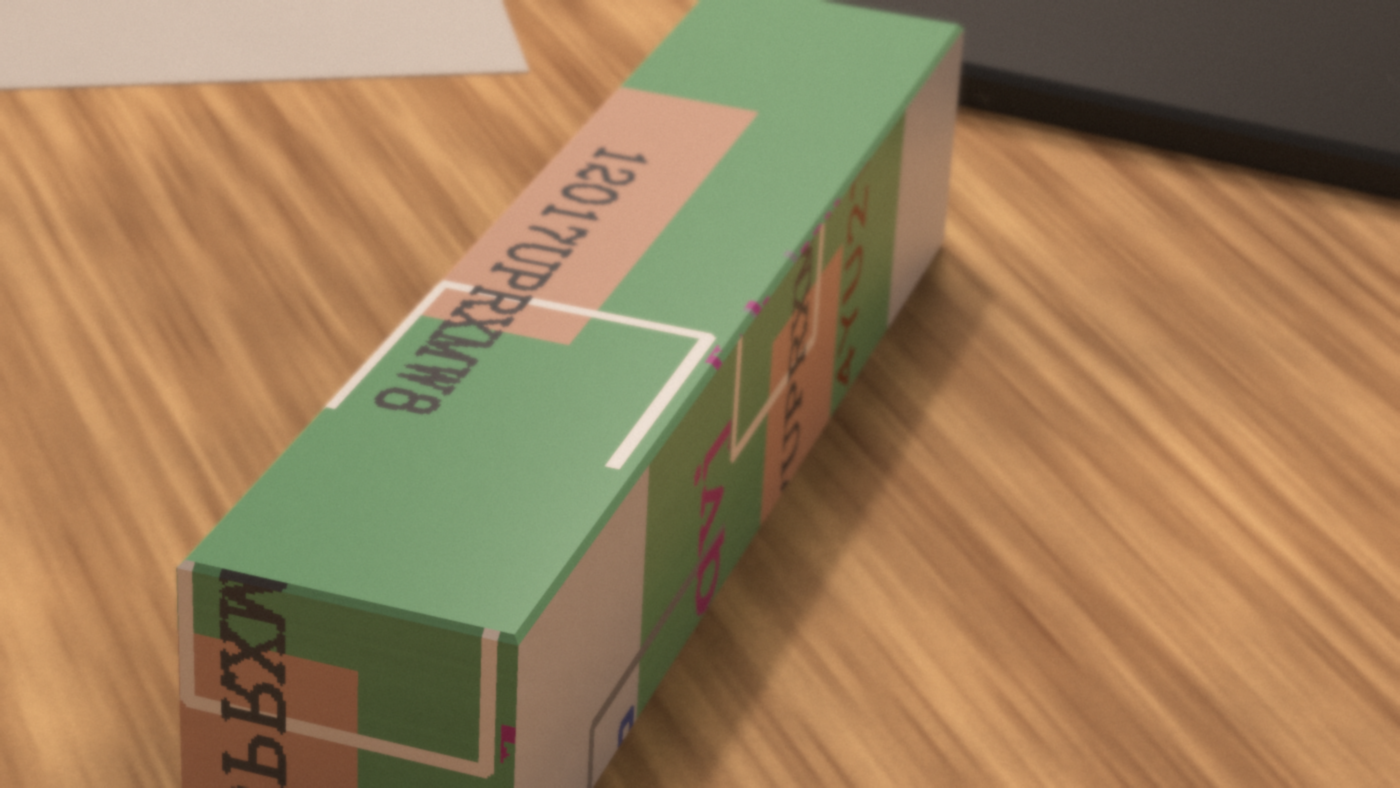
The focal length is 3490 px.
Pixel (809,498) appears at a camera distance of 0.488 metres.
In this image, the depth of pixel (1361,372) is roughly 0.530 metres.
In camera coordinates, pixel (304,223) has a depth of 0.556 metres.
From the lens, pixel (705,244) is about 0.470 metres away.
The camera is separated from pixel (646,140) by 0.499 metres.
